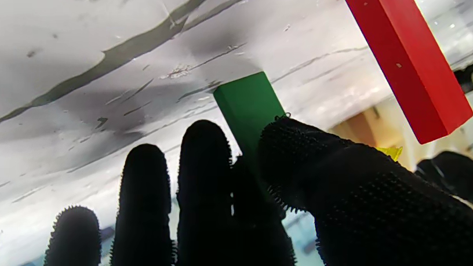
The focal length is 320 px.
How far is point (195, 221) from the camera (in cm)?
10.1
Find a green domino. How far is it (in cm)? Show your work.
Location: (247, 100)
Endpoints: (233, 134), (283, 109)
Span in the image = √((283 − 233)² + (134 − 109)²) = 56 px
Physical span ≈ 1.9 cm
Depth = focal length × physical span ÷ span in the image = 320 × 1.9 ÷ 56 = 10.9 cm
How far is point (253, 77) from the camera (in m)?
0.105
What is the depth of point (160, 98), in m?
0.093
